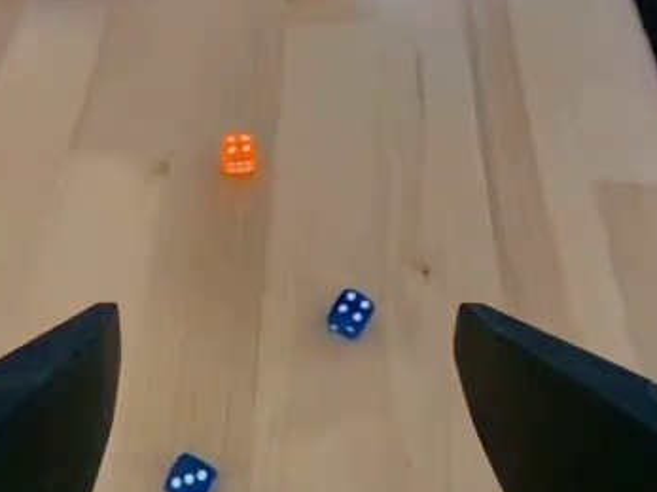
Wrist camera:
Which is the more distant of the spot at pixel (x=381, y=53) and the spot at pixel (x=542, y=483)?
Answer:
the spot at pixel (x=381, y=53)
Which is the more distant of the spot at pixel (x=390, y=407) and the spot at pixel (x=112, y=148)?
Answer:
the spot at pixel (x=112, y=148)
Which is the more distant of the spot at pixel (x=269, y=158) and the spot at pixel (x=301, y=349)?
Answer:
the spot at pixel (x=269, y=158)
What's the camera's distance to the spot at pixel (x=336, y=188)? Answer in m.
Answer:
about 0.273 metres
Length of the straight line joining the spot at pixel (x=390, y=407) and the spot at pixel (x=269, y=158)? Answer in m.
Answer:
about 0.119 metres
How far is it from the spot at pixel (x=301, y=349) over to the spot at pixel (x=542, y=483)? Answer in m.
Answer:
about 0.152 metres
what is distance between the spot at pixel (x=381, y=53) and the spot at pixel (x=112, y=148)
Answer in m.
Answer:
about 0.144 metres
